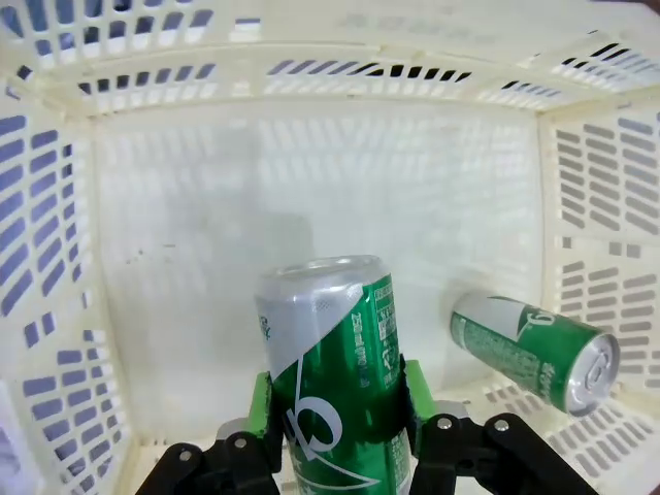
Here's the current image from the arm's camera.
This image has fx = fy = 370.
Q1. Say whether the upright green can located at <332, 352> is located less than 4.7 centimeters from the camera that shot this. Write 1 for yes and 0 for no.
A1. 0

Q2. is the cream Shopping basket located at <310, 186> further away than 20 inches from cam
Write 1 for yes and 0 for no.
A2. 0

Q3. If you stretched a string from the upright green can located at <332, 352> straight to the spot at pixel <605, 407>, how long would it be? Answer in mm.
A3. ~251 millimeters.

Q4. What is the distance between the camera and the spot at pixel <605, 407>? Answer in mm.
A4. ~213 millimeters.

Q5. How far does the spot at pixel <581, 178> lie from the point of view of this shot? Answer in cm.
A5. ~25.4 centimeters.

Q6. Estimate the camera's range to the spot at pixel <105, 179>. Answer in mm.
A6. ~214 millimeters.

